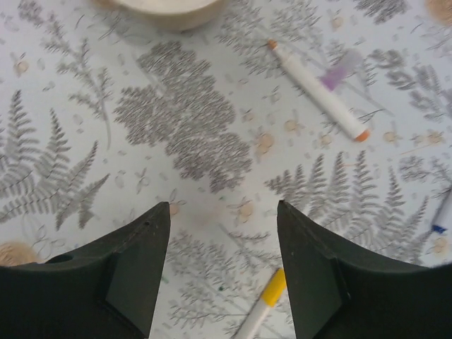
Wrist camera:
In this photo, which way should my eyes move to go from the purple-ended cap @ (352, 58) to the yellow-ended pen @ (275, 287), left or right? Left
If this picture were rotated 90 degrees counterclockwise, which of the white pen @ (328, 102) or the yellow-ended pen @ (275, 287) would be further left? The white pen
Scanning the photo from the right edge inward, does the purple-ended cap @ (352, 58) show up earlier than the yellow-ended pen @ (275, 287)? Yes
With y measured upward from the image's bottom edge, is the y of the yellow-ended pen @ (275, 287) greater than the y of the purple-ended cap @ (352, 58)? No
Rotate the picture 90 degrees clockwise: which edge, bottom or top, is the white pen @ (328, 102) now closer to? Bottom
